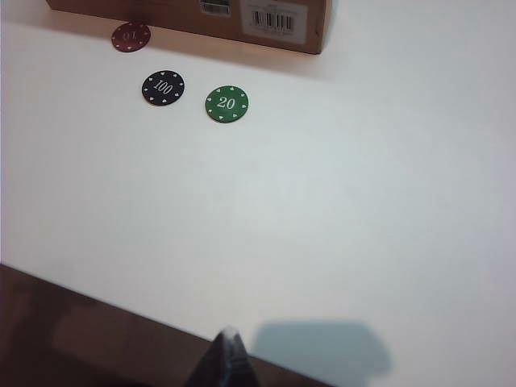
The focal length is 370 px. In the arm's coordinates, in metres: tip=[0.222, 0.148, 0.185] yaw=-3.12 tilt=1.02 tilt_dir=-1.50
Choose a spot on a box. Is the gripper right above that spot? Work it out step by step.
Box: at (193, 15)
Spot straight below the gripper: (266, 362)
Offset right in the picture ≈ -0.073 m
Offset up in the picture ≈ 0.292 m
Picture right, in the arm's axes = (cos(yaw), sin(yaw)) = (cos(-3.12), sin(-3.12)) = (-1.000, -0.022)
Picture up, in the arm's axes = (-sin(yaw), cos(yaw)) = (0.022, -1.000)
Move = offset right × picture right + offset up × picture up = -0.073 × (-1.000, -0.022) + 0.292 × (0.022, -1.000) = (0.079, -0.290) m
Goal = tip + move = (0.222, 0.148) + (0.079, -0.290) = (0.301, -0.142) m
Distance to move = √(0.079² + (-0.290)²) = 0.301 m
Lined up (within 0.02 m)? 0.301 ≥ 0.02, so no
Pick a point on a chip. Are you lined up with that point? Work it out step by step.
Chip: at (131, 36)
Spot straight below the gripper: (266, 362)
Offset right in the picture ≈ -0.140 m
Offset up in the picture ≈ 0.290 m
Picture right, in the arm's axes = (cos(yaw), sin(yaw)) = (cos(-3.12), sin(-3.12)) = (-1.000, -0.022)
Picture up, in the arm's axes = (-sin(yaw), cos(yaw)) = (0.022, -1.000)
Move = offset right × picture right + offset up × picture up = -0.140 × (-1.000, -0.022) + 0.290 × (0.022, -1.000) = (0.146, -0.287) m
Goal = tip + move = (0.222, 0.148) + (0.146, -0.287) = (0.368, -0.139) m
Distance to move = √(0.146² + (-0.287)²) = 0.322 m
Lined up (within 0.02 m)? 0.322 ≥ 0.02, so no
